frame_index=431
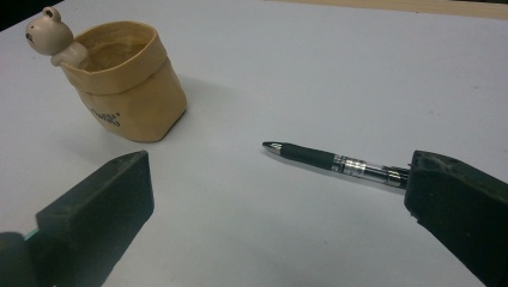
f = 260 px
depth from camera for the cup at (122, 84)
17.7cm.

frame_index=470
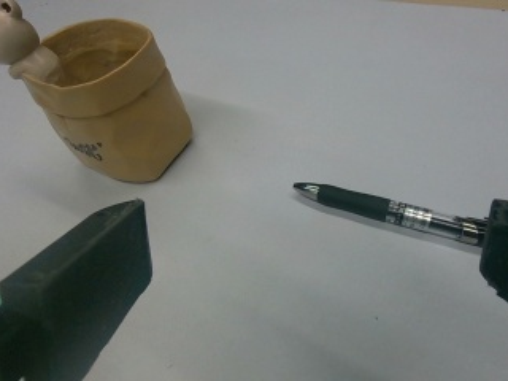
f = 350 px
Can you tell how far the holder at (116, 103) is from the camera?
18.4cm.

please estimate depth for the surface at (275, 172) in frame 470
21.5cm.

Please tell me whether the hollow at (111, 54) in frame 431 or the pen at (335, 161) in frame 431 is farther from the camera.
The hollow.

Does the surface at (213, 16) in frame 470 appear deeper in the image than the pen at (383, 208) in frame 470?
Yes.

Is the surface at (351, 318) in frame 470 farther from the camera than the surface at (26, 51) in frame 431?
No.

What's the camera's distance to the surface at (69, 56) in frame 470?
22.3cm.

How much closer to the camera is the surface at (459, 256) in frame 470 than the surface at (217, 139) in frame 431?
6.1cm.

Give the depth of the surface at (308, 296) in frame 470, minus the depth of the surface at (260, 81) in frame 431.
-9.9cm.

